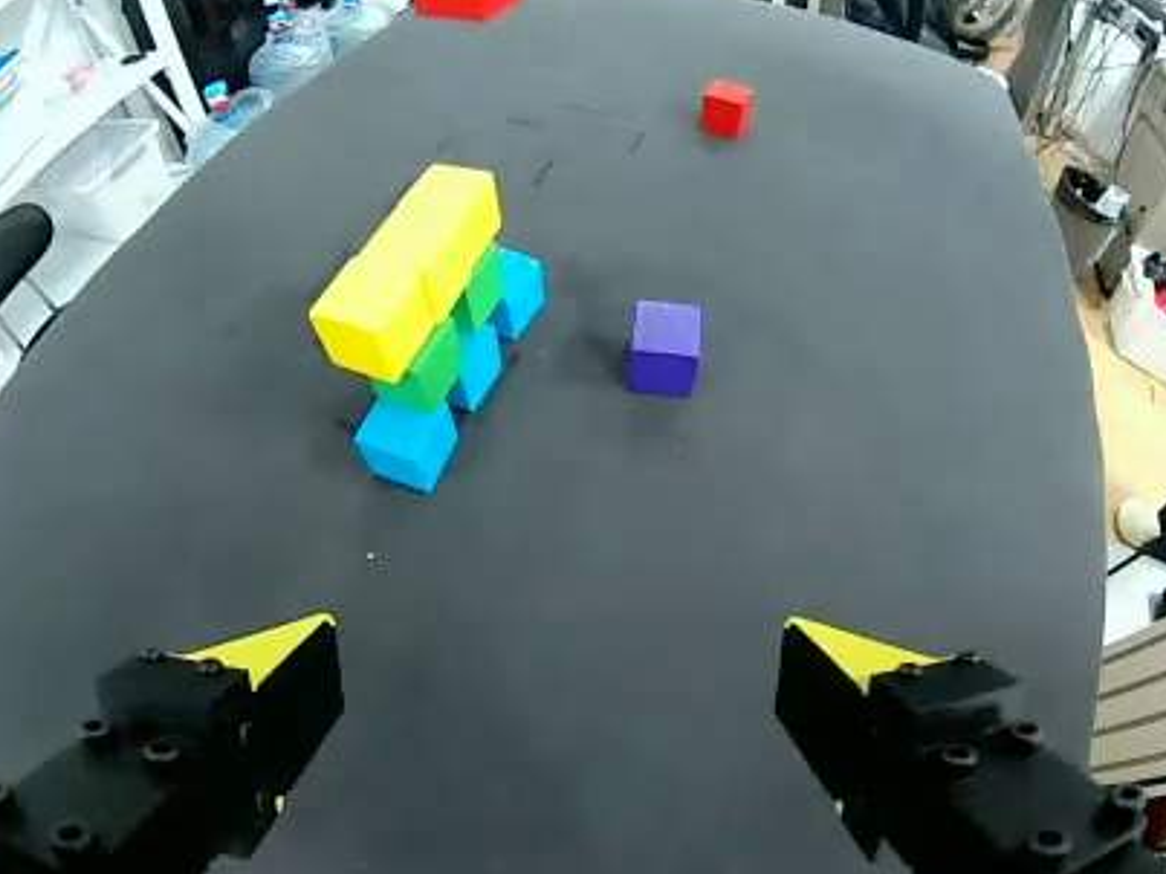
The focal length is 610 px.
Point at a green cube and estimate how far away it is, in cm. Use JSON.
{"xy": [429, 377], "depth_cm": 23.2}
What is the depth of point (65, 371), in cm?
31.0
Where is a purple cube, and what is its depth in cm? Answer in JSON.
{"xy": [666, 331], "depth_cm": 26.3}
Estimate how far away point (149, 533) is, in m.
0.247
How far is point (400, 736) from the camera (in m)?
0.199
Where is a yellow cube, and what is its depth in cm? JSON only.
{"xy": [371, 319], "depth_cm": 19.6}
